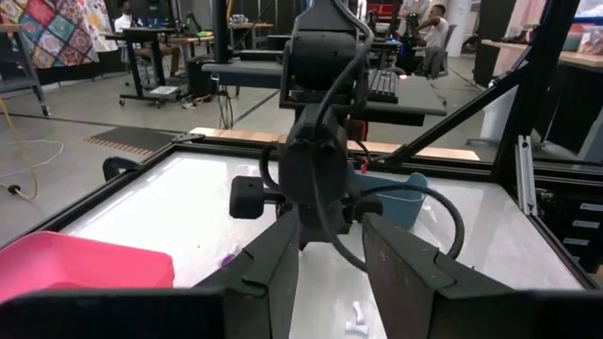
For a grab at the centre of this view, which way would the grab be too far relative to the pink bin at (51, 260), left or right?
right

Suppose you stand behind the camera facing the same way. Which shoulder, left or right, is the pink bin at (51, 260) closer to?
left

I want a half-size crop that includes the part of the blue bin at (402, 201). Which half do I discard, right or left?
left

